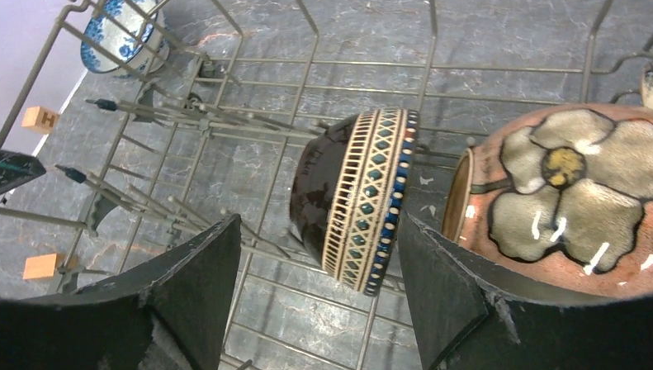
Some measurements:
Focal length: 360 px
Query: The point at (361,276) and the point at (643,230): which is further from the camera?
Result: point at (361,276)
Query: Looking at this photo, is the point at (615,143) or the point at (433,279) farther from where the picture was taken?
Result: point at (615,143)
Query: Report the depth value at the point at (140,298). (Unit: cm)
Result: 6.6
